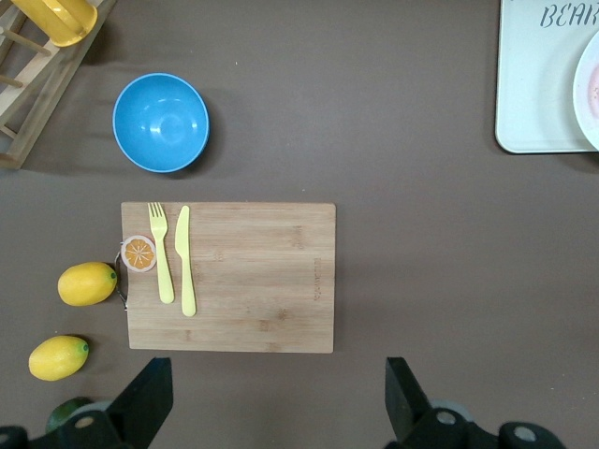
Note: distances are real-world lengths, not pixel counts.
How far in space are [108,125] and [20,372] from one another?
440 mm

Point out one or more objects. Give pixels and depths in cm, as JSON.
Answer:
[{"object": "orange slice", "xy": [140, 253], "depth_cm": 56.1}, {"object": "yellow fork", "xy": [160, 253], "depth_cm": 55.9}, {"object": "knife", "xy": [185, 260], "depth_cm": 56.1}]

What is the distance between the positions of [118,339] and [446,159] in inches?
23.56

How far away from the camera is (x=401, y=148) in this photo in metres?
0.550

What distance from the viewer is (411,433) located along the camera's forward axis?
0.324 feet

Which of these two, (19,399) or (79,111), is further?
(19,399)

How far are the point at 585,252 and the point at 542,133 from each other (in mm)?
198

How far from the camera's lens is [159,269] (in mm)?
562

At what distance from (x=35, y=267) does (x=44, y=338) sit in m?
0.120

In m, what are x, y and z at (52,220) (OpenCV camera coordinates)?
(-0.399, -0.013, 0.574)

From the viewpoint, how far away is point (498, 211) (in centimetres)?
55.7

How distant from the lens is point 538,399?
0.588 m

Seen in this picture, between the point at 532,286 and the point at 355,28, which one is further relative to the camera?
the point at 532,286

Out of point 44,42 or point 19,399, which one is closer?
point 44,42

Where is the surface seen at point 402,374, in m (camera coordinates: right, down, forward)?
(0.036, 0.053, 0.131)

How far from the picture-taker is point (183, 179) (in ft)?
1.845

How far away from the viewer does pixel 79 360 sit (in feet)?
1.846

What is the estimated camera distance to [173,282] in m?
0.566
